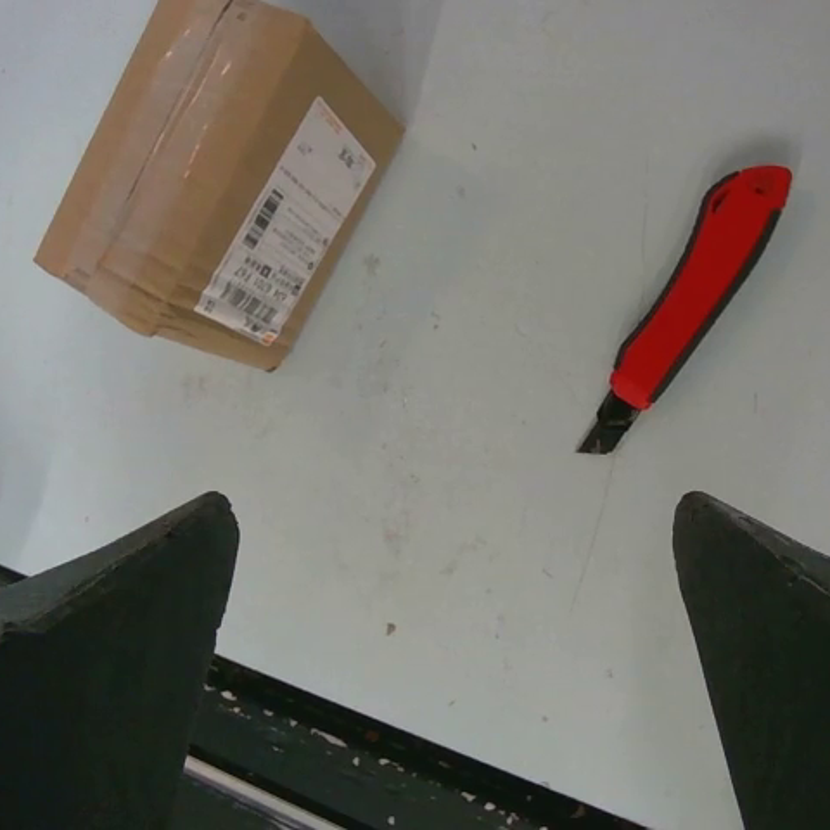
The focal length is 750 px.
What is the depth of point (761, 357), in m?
0.395
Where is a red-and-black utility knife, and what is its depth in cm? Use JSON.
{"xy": [746, 199], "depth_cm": 38.1}
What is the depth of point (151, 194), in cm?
37.2
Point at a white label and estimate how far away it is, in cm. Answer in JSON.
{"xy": [322, 172], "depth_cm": 41.4}
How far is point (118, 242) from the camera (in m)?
0.376
